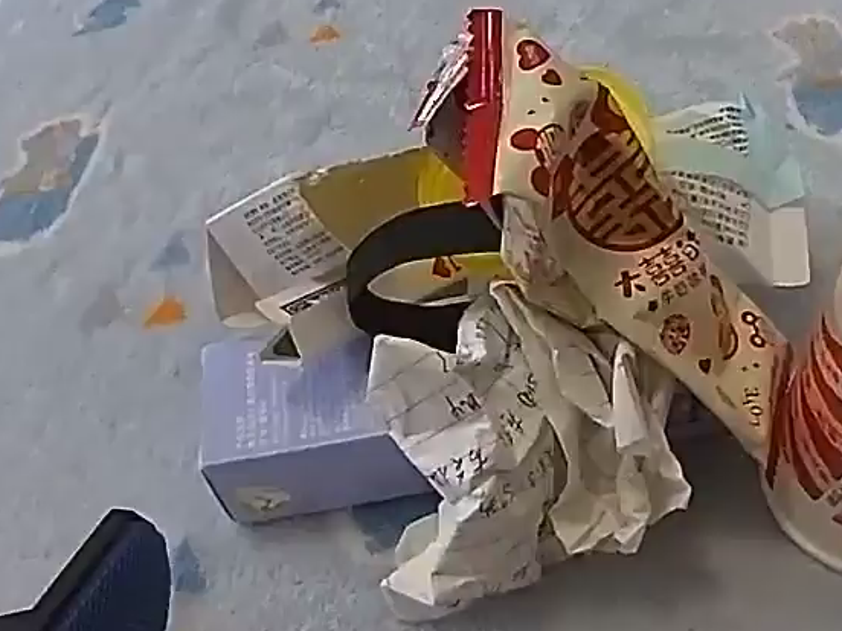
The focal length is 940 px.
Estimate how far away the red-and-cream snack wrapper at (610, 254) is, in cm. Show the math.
Actual size: about 11.9 cm
Endpoints: (456, 39), (757, 459)
Apparent size = sqrt((757 - 456)^2 + (459 - 39)^2) = 517 px
Distance from the camera = focal length * actual size / apparent size = 940 * 11.9 / 517 = 21.6 cm
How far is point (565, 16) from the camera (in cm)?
41.8
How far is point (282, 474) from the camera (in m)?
0.24
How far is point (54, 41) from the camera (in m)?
0.44
